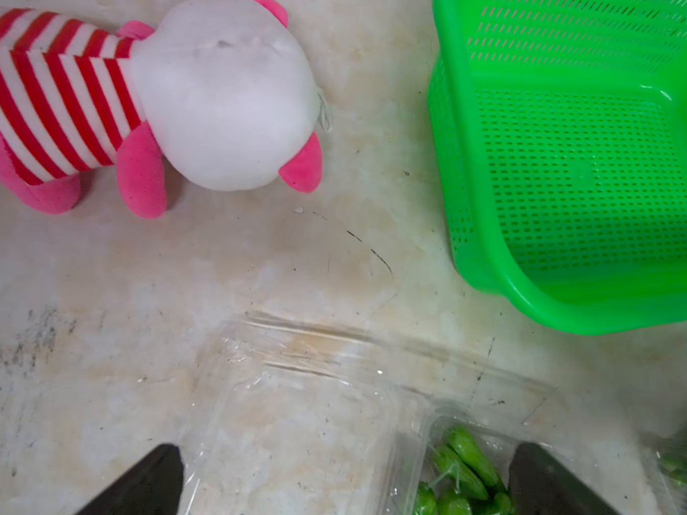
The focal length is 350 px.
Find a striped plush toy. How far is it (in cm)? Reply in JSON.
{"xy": [81, 98], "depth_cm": 18.4}
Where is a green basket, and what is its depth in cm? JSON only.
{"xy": [631, 94], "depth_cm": 37.9}
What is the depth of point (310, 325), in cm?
25.7
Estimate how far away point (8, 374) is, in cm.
21.1
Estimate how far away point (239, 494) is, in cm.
22.6
